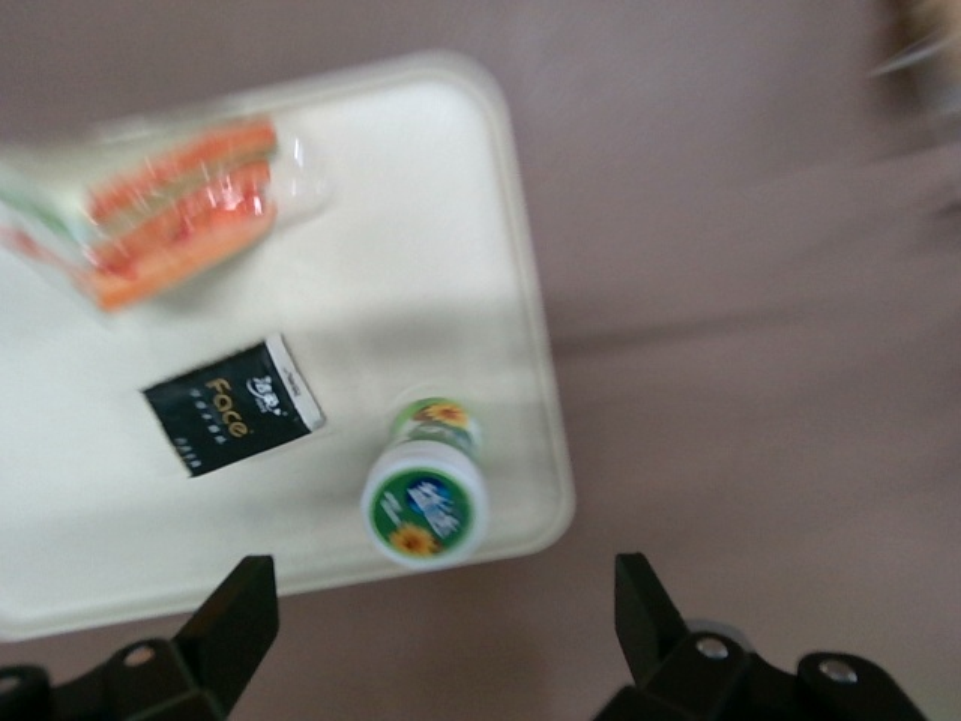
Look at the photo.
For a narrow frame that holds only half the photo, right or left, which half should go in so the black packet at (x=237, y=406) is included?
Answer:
left
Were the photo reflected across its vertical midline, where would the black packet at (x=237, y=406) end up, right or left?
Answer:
right
